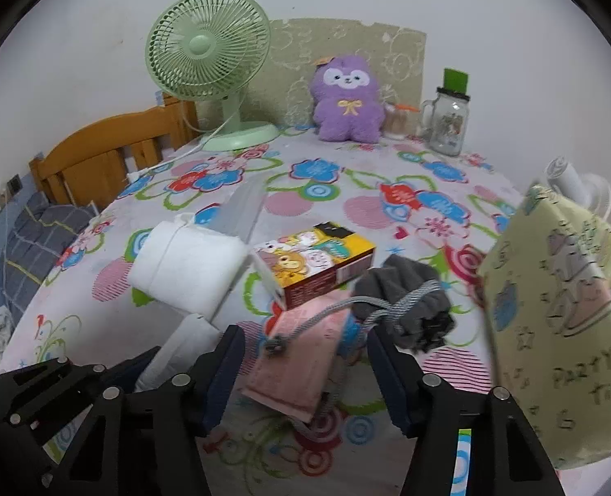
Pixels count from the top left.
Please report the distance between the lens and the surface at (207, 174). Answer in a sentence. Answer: The camera is separated from the surface at (207, 174) by 35.0 cm.
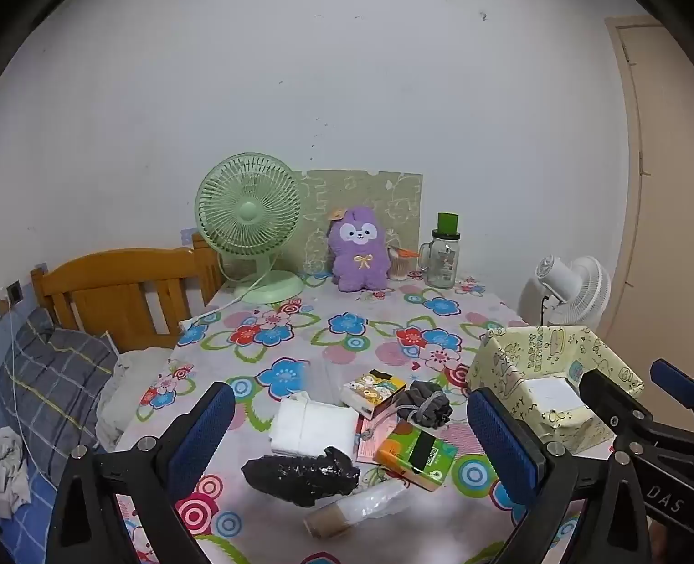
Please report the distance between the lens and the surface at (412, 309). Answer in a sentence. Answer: The camera is separated from the surface at (412, 309) by 58.2 cm.
